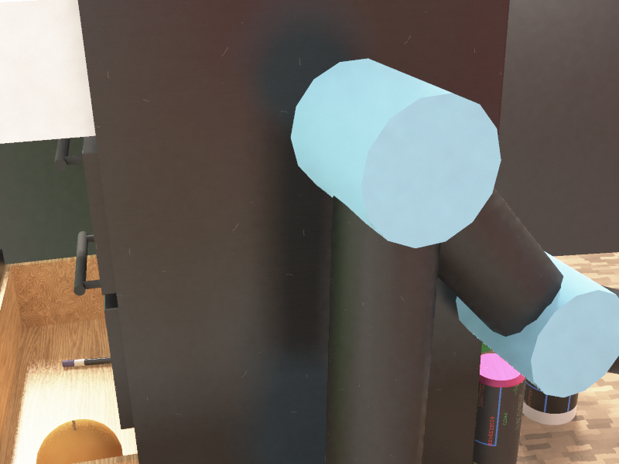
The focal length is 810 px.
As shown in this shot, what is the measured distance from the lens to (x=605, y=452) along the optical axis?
844 mm

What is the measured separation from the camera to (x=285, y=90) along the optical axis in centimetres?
57.5

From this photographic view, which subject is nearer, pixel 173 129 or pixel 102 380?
pixel 173 129

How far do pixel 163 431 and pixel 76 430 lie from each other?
0.13 m

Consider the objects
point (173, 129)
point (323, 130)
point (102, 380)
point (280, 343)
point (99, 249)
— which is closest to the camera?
point (323, 130)

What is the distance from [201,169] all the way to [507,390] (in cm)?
35.1

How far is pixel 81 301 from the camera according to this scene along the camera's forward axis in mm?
1075

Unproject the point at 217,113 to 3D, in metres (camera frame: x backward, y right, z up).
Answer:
(-0.571, -0.064, 0.083)

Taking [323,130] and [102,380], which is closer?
[323,130]

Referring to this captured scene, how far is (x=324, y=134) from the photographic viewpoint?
46.6cm

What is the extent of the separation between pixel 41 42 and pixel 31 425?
49.6cm

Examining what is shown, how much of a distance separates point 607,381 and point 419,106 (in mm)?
657

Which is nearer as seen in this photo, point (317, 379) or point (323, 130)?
point (323, 130)

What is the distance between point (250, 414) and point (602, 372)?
283 millimetres

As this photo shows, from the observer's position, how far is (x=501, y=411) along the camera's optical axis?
74.4 cm

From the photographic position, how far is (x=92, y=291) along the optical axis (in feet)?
3.52

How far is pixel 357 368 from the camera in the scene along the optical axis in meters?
0.51

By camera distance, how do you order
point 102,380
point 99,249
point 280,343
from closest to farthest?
point 99,249
point 280,343
point 102,380

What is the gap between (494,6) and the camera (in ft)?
1.92

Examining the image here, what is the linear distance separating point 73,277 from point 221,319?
484 millimetres

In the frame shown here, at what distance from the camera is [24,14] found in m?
0.53

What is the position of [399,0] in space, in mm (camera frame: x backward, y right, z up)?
(-568, 63, 162)

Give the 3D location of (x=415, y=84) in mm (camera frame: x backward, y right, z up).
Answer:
(-447, 59, 81)
